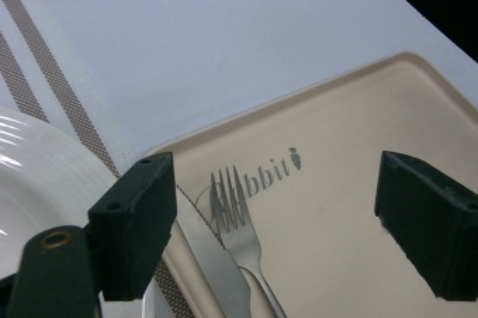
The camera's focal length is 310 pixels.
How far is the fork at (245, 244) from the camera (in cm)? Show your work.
Real size ≈ 2.0 cm
Edges: (229, 250), (257, 241)
Size in the image = √((257 − 229)² + (250 − 241)²) = 29 px
Depth = focal length × real size ÷ size in the image = 310 × 2.0 ÷ 29 = 21.4 cm
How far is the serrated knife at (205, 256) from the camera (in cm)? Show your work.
Real size ≈ 1.8 cm
Edges: (196, 261), (223, 247)
Size in the image = √((223 − 196)² + (261 − 247)²) = 30 px
Depth = focal length × real size ÷ size in the image = 310 × 1.8 ÷ 30 = 18.6 cm
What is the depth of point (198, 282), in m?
0.176
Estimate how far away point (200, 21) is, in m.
0.302
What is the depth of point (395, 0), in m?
0.483
